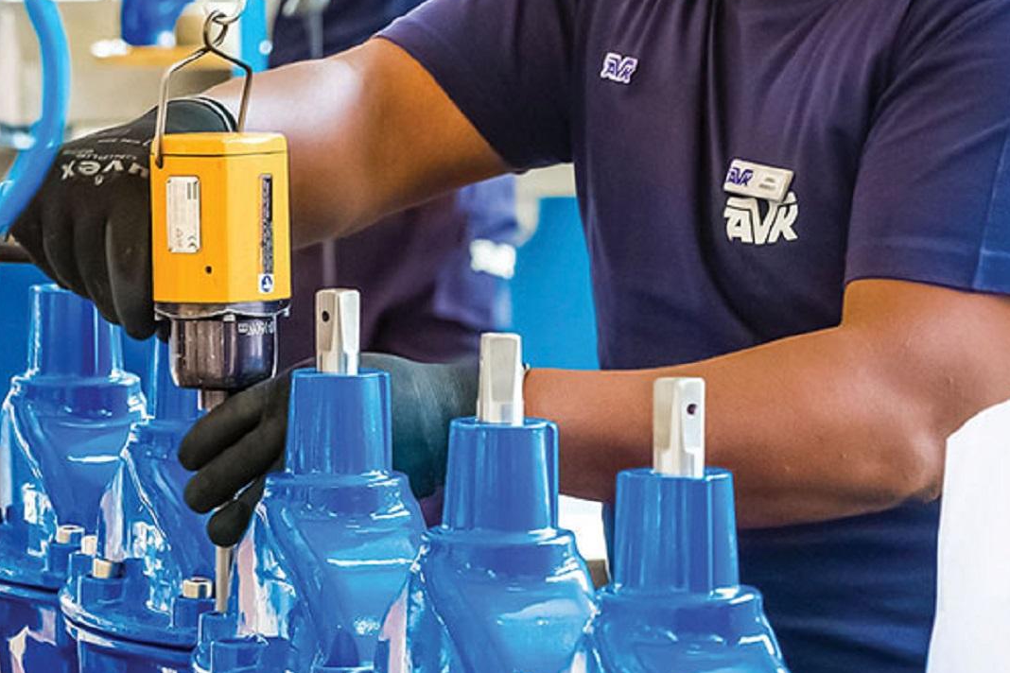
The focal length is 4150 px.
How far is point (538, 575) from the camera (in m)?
2.342
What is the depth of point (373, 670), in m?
2.439
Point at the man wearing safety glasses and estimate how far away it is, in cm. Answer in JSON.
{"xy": [814, 214], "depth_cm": 296.8}
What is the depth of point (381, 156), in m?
3.327
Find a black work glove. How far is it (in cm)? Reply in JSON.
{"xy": [261, 438], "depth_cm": 256.1}
